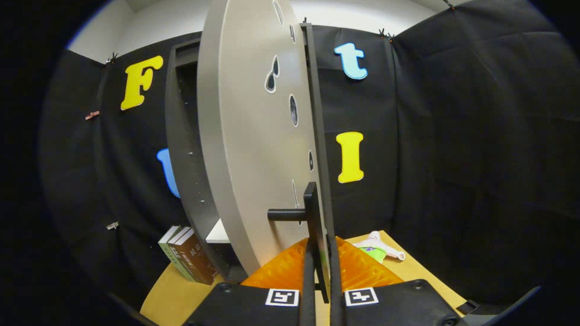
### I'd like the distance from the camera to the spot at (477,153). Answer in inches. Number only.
19.7

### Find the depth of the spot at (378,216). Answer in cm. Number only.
103.0

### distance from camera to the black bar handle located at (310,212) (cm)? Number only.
10.8

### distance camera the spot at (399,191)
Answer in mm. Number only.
991

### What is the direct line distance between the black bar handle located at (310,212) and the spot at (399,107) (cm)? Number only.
106.0

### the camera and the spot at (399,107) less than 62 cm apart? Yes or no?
no

